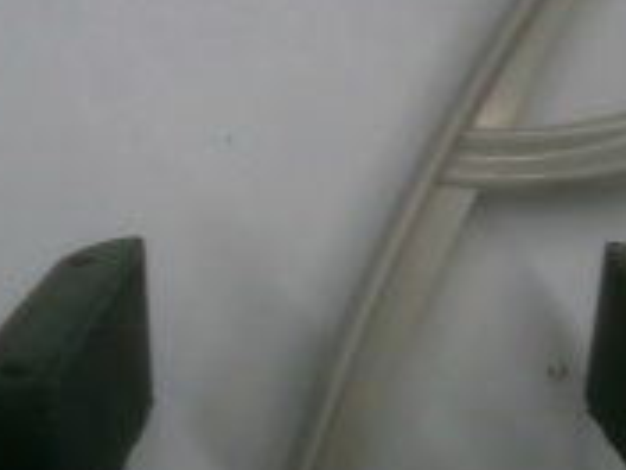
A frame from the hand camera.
Can you tell if the surface at (560, 236) is more than 20 centimeters away from the camera? Answer yes or no.
No.
Is the surface at (55, 51) more distant from the camera than 8 centimeters? Answer yes or no.
Yes.
the camera and the surface at (428, 126) less than 8.8 centimeters apart? Answer yes or no.
No.
Depth of the surface at (165, 247) from the viewer? Measure in cm. Leave out the unit.
12.0
